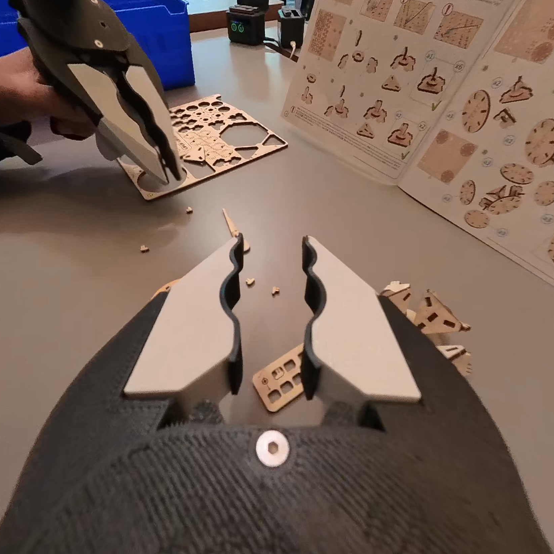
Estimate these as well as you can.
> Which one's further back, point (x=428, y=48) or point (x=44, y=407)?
point (x=428, y=48)
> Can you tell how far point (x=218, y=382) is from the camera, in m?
0.071 m
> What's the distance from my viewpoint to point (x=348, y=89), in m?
0.281 m
